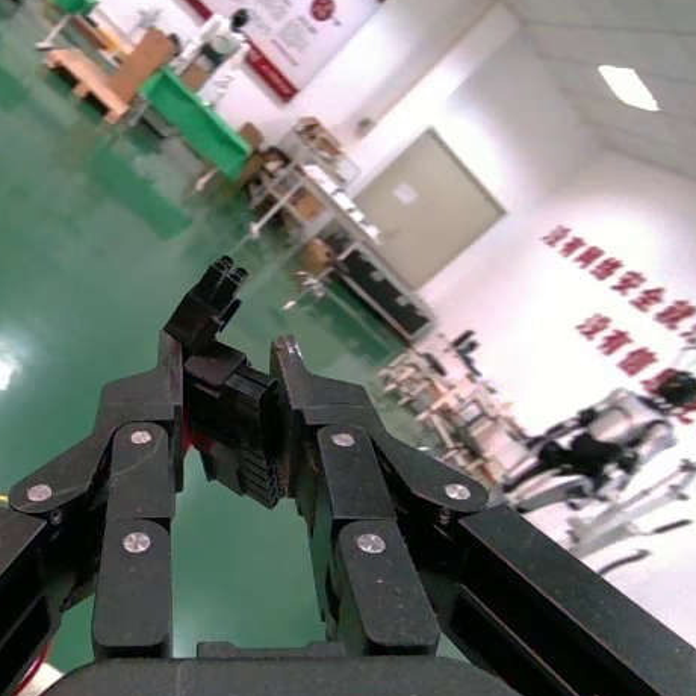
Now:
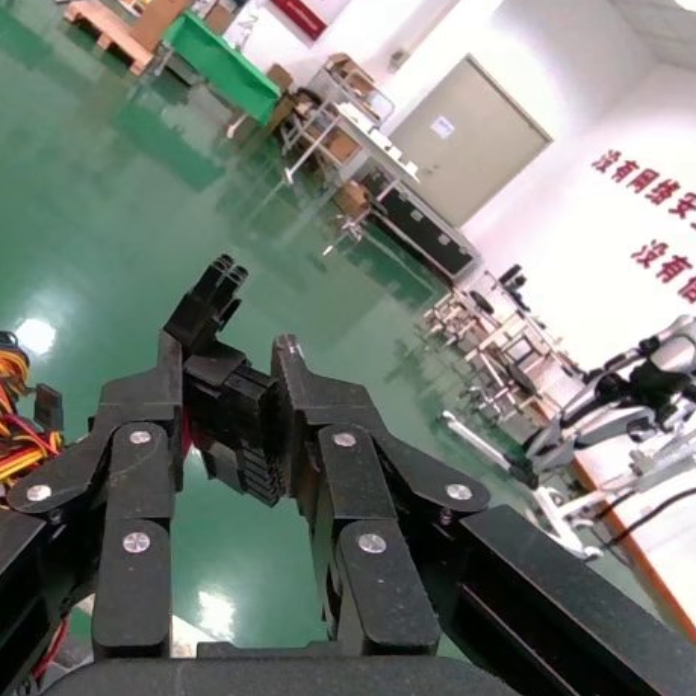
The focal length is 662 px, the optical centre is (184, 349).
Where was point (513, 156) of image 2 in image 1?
[470, 226]
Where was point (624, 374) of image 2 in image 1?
[564, 442]
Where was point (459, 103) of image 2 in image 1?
[420, 172]
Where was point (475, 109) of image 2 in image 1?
[436, 179]
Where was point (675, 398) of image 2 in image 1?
[609, 469]
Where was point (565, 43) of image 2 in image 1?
[519, 124]
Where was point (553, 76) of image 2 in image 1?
[508, 153]
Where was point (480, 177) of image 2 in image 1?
[438, 243]
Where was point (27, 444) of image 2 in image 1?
out of view
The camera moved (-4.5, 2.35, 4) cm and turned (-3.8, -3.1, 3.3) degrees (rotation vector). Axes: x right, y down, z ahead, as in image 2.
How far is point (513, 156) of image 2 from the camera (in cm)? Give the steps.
Match in image 1: (470, 226)
Lens distortion: small
With the camera's turn undone = (470, 226) rotated by (3.8, 3.1, -3.3) degrees = (509, 158)
Shift in x = 509 - 513 = -4 px, too small to triangulate
Estimated depth ≈ 735.0 cm
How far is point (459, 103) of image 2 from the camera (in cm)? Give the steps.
Match in image 1: (420, 172)
Lens distortion: small
With the camera's turn undone = (420, 172) rotated by (3.8, 3.1, -3.3) degrees = (454, 105)
Shift in x = 454 - 459 = -5 px, too small to triangulate
Estimated depth ≈ 710.9 cm
